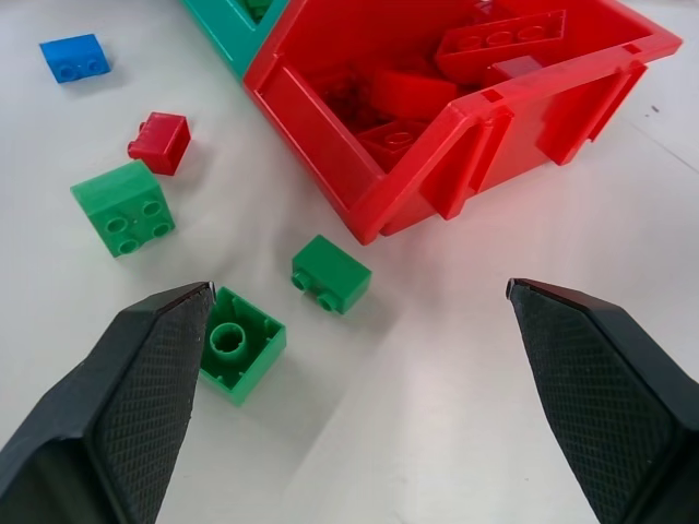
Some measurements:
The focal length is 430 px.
Looking at this photo, is pixel (x=177, y=335) or pixel (x=293, y=272) farther from where the picture was taken? -> pixel (x=293, y=272)
Work out how far pixel (x=224, y=366) is from the camera's viewpoint. Use m. -> 0.166
What's the distance from my viewpoint to pixel (x=498, y=60)? Use m. -> 0.240
Could you estimate how far pixel (x=632, y=84) is from the camera? Use m. -> 0.221
